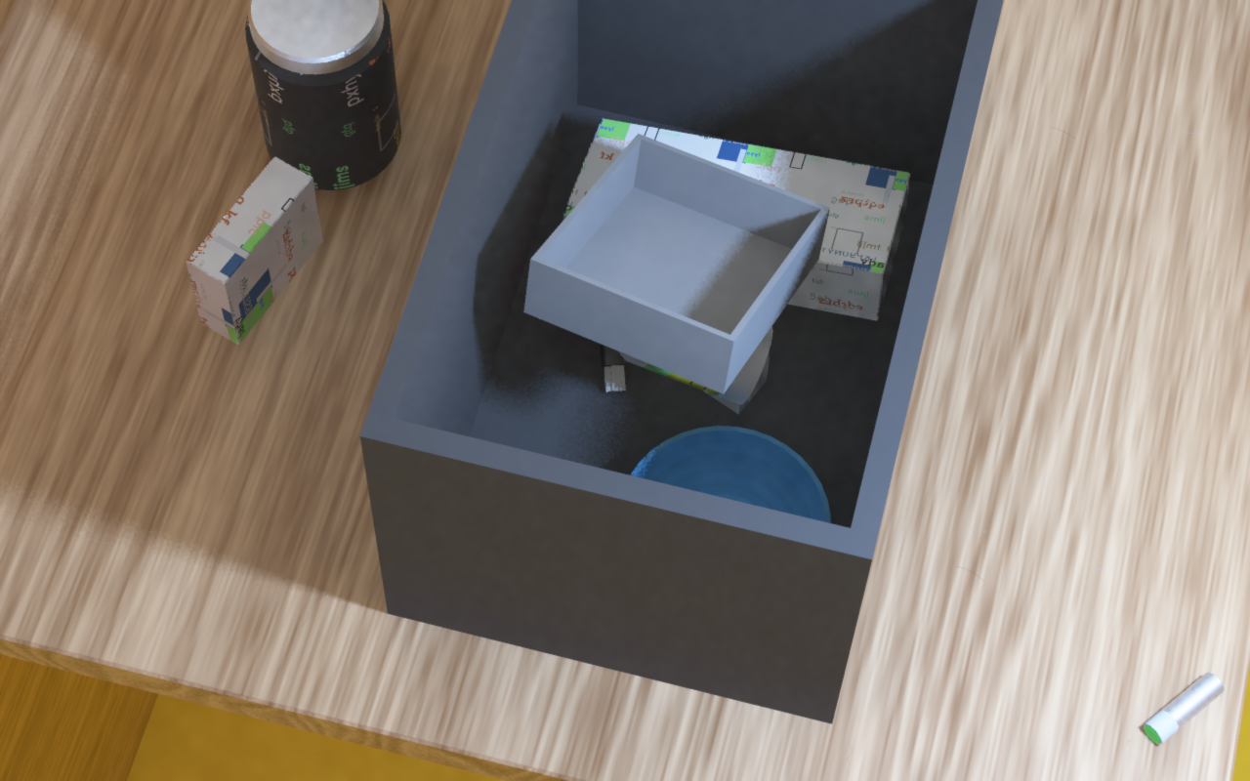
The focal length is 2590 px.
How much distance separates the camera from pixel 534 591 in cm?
139.4

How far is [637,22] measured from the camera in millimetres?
1551

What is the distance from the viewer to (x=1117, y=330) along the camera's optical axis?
1.57m

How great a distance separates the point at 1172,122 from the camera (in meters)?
1.65

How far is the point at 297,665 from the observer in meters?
1.46

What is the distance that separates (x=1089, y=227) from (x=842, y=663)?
15.07 inches

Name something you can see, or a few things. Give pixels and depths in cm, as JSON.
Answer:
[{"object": "plug", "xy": [612, 369], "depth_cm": 153.6}, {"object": "box", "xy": [255, 250], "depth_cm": 150.9}]

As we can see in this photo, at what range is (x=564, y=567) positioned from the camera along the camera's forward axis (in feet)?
4.45

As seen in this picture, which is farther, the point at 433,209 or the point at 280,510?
the point at 433,209

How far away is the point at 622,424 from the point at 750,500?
91 mm

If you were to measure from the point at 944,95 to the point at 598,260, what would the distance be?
0.25 metres

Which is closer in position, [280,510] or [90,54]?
[280,510]

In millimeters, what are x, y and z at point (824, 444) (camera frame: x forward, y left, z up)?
(1530, -118, -32)

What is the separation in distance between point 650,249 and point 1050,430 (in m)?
0.28

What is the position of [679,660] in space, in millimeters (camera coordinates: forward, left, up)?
(1426, -30, -149)

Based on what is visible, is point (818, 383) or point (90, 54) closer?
point (818, 383)

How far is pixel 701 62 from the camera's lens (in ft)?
5.15

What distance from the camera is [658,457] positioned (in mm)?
1489
